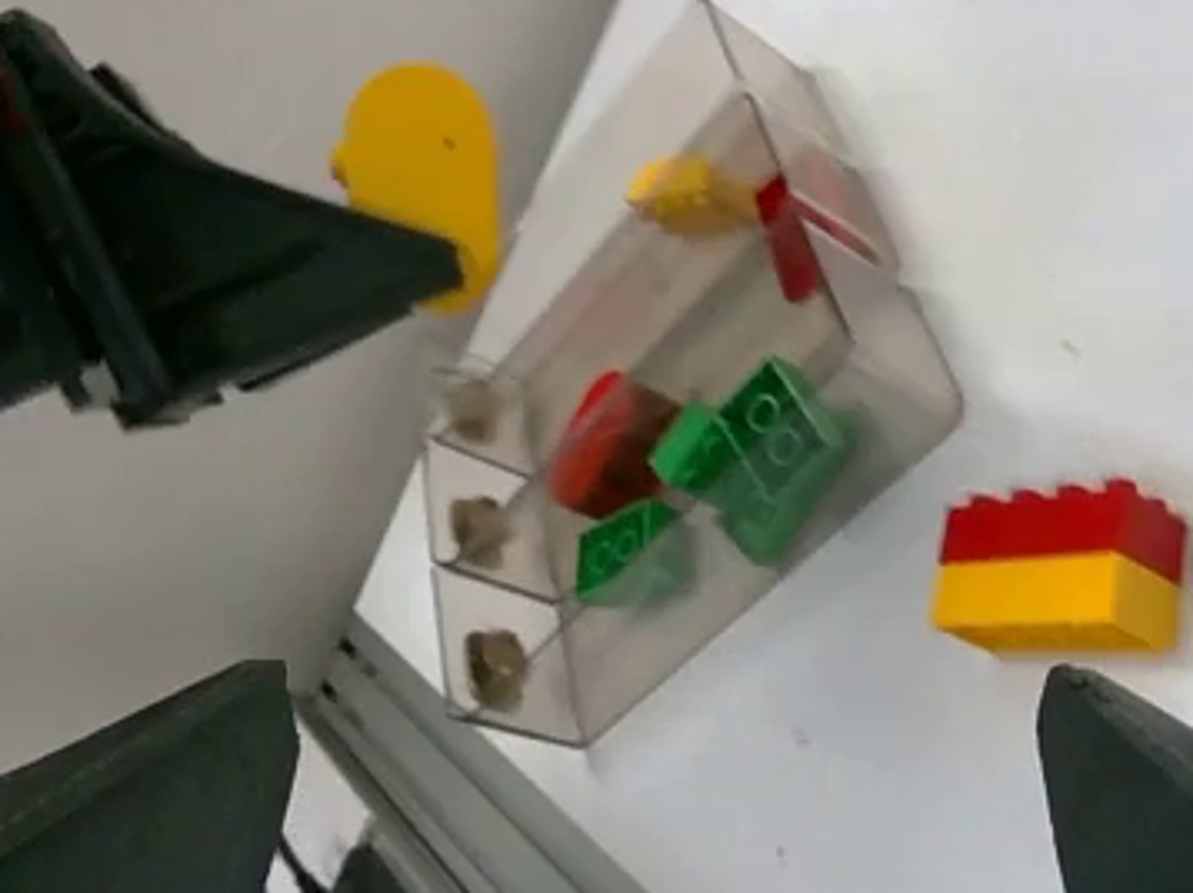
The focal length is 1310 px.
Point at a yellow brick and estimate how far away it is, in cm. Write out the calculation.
Pixel: (1034, 604)
Edges: (934, 603), (1178, 603)
Span in the image = 1178 - 934 = 244 px
Actual span ≈ 6.8 cm
Distance = focal length · actual span / span in the image = 1310 · 6.8 / 244 = 36.5 cm
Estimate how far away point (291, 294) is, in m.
0.334
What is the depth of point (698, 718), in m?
0.506
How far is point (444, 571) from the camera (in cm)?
56.7
